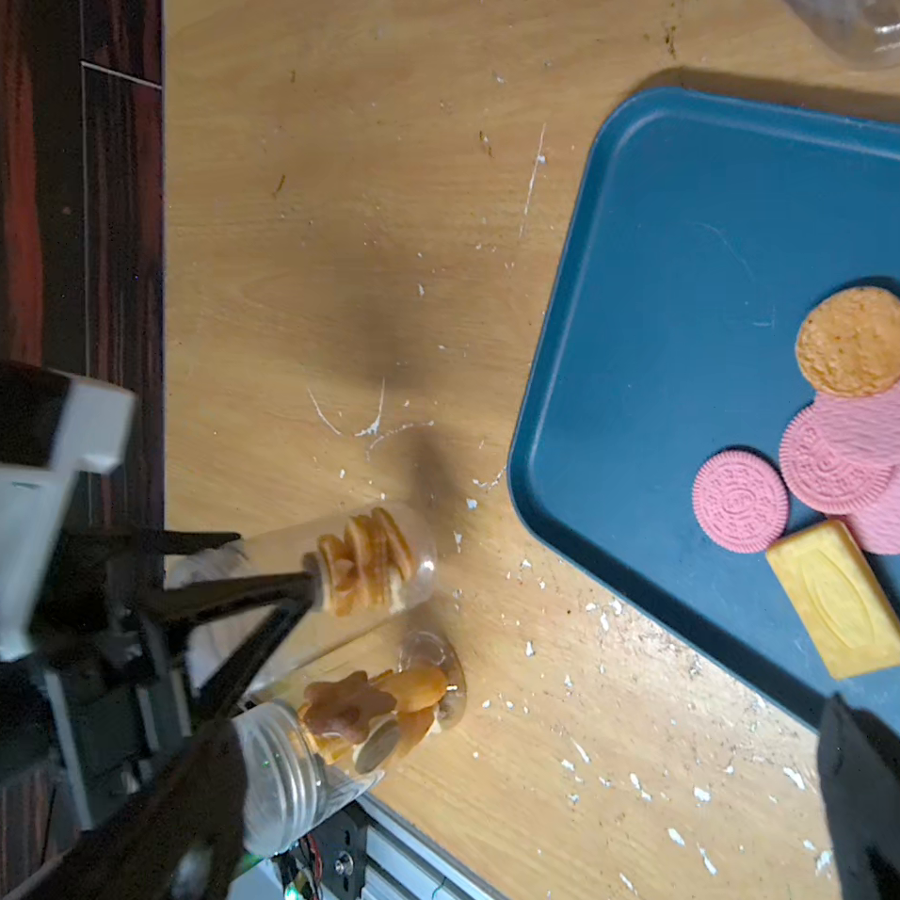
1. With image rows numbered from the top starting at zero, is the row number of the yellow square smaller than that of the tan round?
no
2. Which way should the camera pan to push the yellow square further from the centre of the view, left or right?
left
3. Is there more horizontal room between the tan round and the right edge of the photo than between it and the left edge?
no
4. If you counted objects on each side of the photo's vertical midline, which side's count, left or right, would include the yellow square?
right
